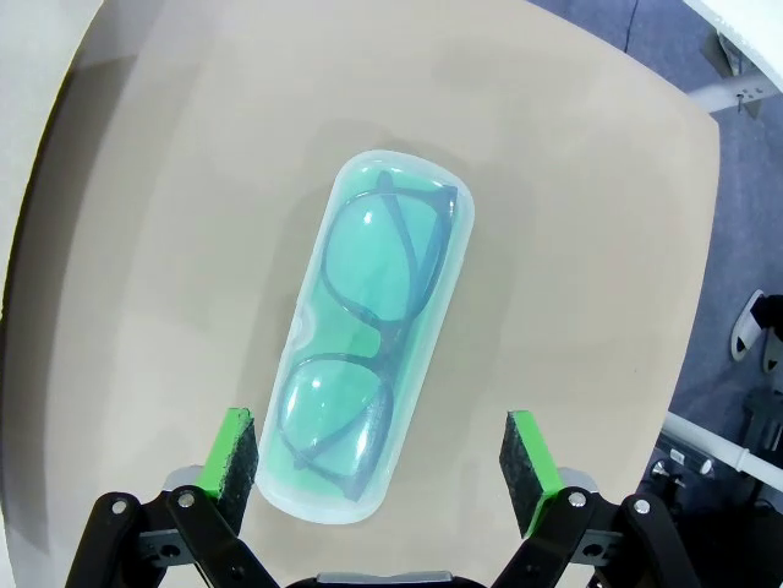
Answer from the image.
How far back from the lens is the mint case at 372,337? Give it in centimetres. 18.3 cm from the camera.
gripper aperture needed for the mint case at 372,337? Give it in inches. 2.6 in, roughly.
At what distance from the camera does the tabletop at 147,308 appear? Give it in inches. About 7.2 in.
